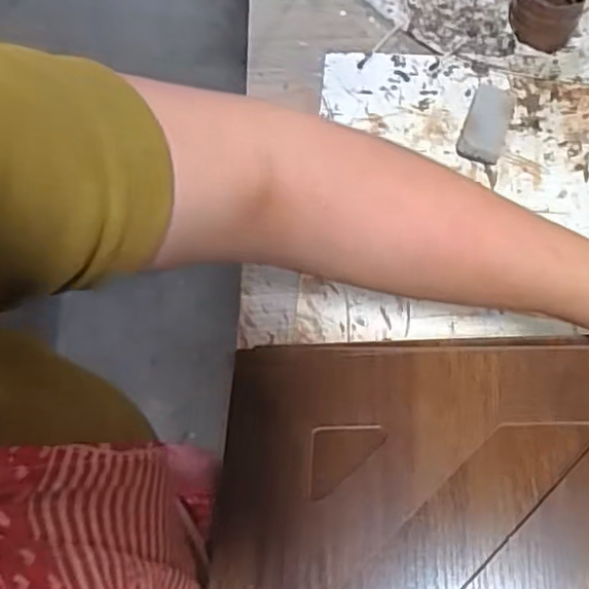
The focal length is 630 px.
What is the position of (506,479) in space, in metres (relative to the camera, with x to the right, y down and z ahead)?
(0.110, 0.096, 0.310)

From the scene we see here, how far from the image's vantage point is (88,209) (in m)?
0.235

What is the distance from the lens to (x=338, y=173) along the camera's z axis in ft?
0.921

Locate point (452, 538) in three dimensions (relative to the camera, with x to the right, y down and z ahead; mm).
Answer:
(80, 121, 305)

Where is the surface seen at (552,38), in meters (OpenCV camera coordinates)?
(0.243, -0.243, 0.549)

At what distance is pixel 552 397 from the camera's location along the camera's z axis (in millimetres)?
318

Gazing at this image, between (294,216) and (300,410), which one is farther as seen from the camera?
(300,410)

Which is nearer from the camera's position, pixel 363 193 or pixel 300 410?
pixel 363 193

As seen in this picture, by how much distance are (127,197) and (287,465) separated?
0.162 m

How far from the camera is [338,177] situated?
28.1 cm

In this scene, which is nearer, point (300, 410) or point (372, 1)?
point (300, 410)

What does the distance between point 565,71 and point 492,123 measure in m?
0.098

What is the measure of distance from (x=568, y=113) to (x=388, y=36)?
0.193 meters

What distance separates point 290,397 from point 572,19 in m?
0.434

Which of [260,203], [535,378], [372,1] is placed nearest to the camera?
[260,203]

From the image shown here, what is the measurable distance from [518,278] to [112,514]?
0.196 meters

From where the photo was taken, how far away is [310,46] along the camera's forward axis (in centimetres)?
62.4

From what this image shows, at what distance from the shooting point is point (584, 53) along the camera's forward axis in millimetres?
555

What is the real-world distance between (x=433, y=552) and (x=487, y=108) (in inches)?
15.33

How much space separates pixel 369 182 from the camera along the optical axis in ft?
0.929

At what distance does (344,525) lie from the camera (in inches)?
12.52

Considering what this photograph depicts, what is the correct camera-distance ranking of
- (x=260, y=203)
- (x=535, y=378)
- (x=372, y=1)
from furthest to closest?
(x=372, y=1), (x=535, y=378), (x=260, y=203)

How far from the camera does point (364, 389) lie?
338 millimetres
